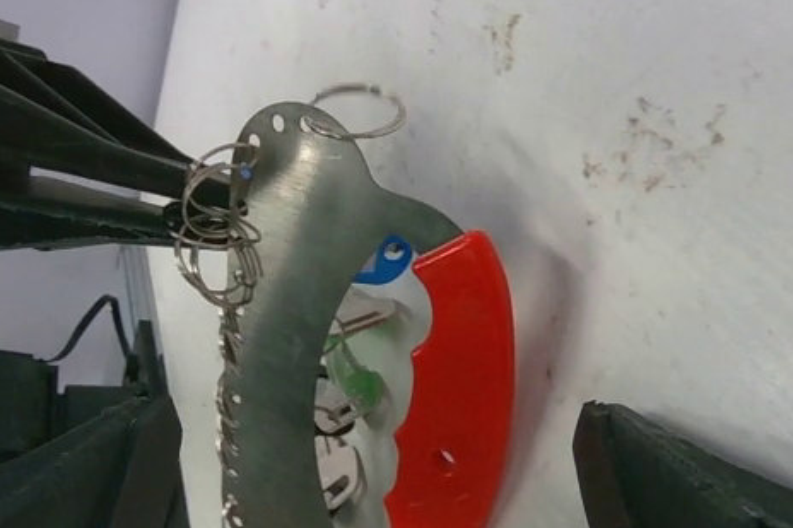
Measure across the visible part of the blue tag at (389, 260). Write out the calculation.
True span ≈ 1.4 cm
Edge pixels: (370, 284), (405, 242)
Apparent span = √((405 − 370)² + (284 − 242)²) = 55 px
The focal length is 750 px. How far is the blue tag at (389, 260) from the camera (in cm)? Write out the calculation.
Depth = focal length × true span / apparent span = 750 × 1.4 / 55 = 19.1 cm
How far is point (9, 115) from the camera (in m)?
0.172
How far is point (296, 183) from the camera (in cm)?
18.0
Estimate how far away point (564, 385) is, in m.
0.170
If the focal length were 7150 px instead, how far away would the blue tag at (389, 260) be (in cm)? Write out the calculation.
Depth = focal length × true span / apparent span = 7150 × 1.4 / 55 = 182.0 cm
